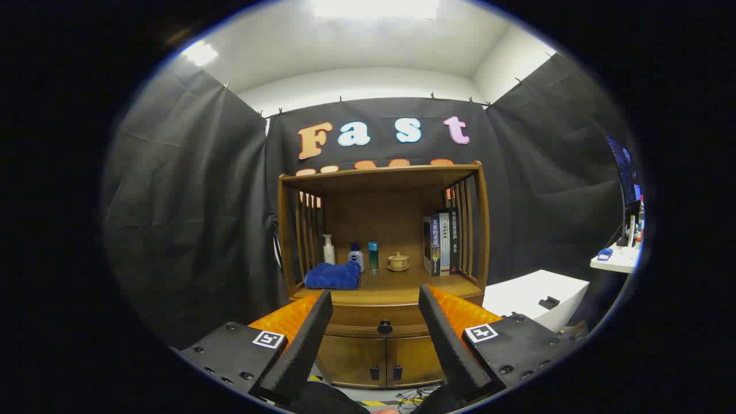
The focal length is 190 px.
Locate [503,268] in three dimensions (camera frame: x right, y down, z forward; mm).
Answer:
(1004, 477, 1135)

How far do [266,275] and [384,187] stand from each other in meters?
1.079

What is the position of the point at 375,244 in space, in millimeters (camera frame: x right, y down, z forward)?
(13, 136, 750)

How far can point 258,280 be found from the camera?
1.027 m

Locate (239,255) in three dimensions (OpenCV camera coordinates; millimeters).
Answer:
(-818, 285, 924)

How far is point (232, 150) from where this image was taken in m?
0.969

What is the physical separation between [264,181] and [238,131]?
539 mm

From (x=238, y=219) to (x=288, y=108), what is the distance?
1488 millimetres

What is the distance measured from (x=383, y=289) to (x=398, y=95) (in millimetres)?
1950

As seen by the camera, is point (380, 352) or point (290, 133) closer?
point (380, 352)

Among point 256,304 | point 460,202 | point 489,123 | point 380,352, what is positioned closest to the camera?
point 380,352

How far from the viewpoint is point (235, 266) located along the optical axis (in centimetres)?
86.3

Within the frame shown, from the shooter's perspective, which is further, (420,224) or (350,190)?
(420,224)

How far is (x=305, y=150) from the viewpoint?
1.435 m

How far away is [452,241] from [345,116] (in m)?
1.477

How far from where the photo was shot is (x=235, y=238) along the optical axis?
0.925 meters

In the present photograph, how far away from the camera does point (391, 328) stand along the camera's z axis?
410 millimetres

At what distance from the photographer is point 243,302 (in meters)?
0.819

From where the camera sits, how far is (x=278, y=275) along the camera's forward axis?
4.059ft

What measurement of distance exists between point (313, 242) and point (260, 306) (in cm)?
81.7

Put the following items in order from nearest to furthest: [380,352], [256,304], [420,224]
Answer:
[380,352]
[420,224]
[256,304]

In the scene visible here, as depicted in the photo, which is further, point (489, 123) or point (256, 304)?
point (489, 123)

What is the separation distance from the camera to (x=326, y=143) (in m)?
1.428
